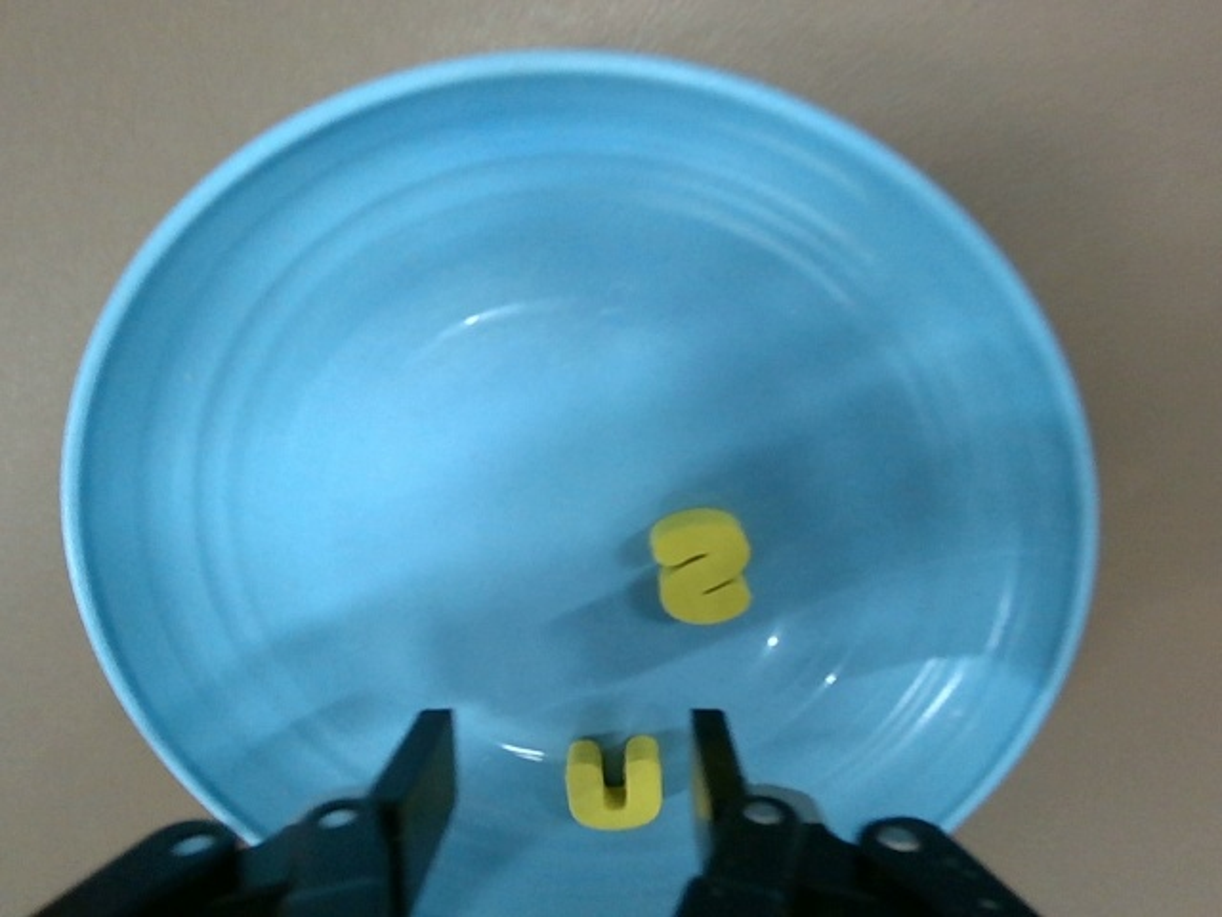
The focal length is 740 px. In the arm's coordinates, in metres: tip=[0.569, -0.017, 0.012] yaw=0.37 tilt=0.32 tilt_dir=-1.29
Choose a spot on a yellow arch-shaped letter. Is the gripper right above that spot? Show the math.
Yellow arch-shaped letter: at (615, 782)
Going straight down, the gripper lands at: (574, 709)
Offset right in the image: about 0.009 m
Offset up in the image: about -0.022 m
Image right, in the arm's axes = (cos(yaw), sin(yaw)) = (cos(0.37), sin(0.37)) = (0.932, 0.362)
Image up, in the arm's axes = (-sin(yaw), cos(yaw)) = (-0.362, 0.932)
Move = offset right * image right + offset up * image up = 0.009 * (0.932, 0.362) + (-0.022) * (-0.362, 0.932) = (0.016, -0.017) m
Target = tip + move = (0.569, -0.017) + (0.016, -0.017) = (0.585, -0.034) m
Distance to move = sqrt(0.016^2 + (-0.017)^2) = 0.023 m
Lined up (within 0.02 m)? 0.023 >= 0.02, so no
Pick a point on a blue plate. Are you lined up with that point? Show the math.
Blue plate: at (289, 383)
Going straight down, the gripper lands at: (574, 709)
Offset right in the image: about -0.054 m
Offset up in the image: about 0.081 m
Image right, in the arm's axes = (cos(yaw), sin(yaw)) = (cos(0.37), sin(0.37)) = (0.932, 0.362)
Image up, in the arm's axes = (-sin(yaw), cos(yaw)) = (-0.362, 0.932)
Move = offset right * image right + offset up * image up = -0.054 * (0.932, 0.362) + 0.081 * (-0.362, 0.932) = (-0.080, 0.056) m
Target = tip + move = (0.569, -0.017) + (-0.080, 0.056) = (0.489, 0.039) m
Distance to move = sqrt((-0.080)^2 + 0.056^2) = 0.098 m
Lined up (within 0.02 m)? 0.098 >= 0.02, so no
